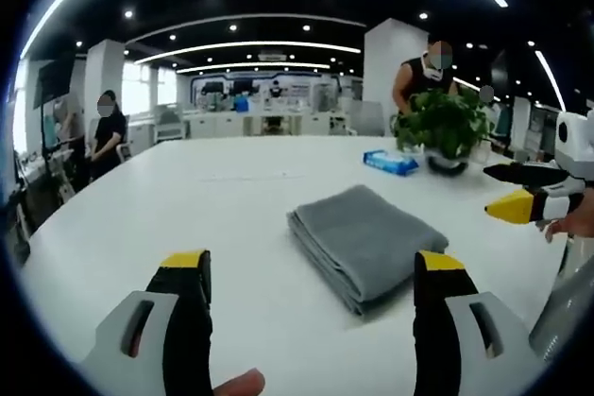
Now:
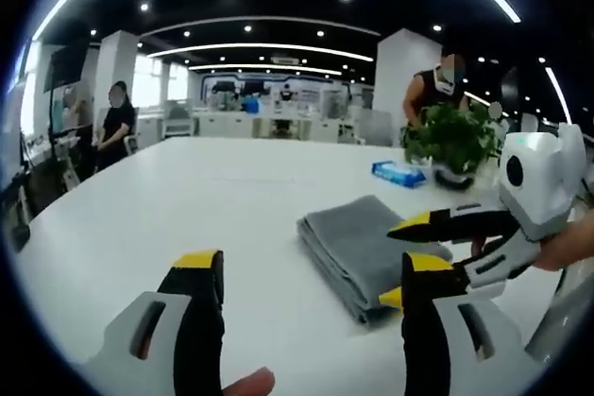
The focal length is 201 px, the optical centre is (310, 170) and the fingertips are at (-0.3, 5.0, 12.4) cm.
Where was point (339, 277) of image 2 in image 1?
[331, 269]
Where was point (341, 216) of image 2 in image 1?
[331, 207]
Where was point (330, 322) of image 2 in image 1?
[323, 316]
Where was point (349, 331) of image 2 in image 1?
[345, 324]
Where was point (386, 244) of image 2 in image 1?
[378, 234]
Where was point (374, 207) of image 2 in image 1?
[365, 196]
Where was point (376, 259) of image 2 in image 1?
[368, 250]
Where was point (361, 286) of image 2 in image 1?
[354, 278]
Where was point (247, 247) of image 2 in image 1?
[237, 244]
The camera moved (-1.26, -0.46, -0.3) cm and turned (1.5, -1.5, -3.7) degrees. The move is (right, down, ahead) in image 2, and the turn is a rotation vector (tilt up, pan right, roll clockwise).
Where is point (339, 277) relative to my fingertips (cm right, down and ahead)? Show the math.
Match in image 1: (331, 269)
Lens distortion: too large to triangulate
Depth: about 20.4 cm
Right of the camera: about 3.3 cm
Down from the camera: about 12.1 cm
From the fingertips = (right, down, depth) - fingertips = (3.3, 12.1, 20.4) - (-0.3, 5.0, 12.4) = (3.6, 7.1, 8.0) cm
Between the fingers? no
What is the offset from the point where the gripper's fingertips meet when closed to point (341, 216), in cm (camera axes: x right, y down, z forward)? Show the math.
Match in image 1: (331, 207)
Lens distortion: small
Corrected for the turn = (331, 207) rotated by (-1.5, 1.5, 3.7) degrees = (334, 214)
Disparity in x = 334 - 341 = -7 px, too small to triangulate
Depth: about 30.0 cm
Right of the camera: about 4.7 cm
Down from the camera: about 7.0 cm
From the fingertips = (right, down, depth) - fingertips = (4.7, 7.0, 30.0) - (-0.3, 5.0, 12.4) = (5.0, 2.0, 17.6) cm
Between the fingers? no
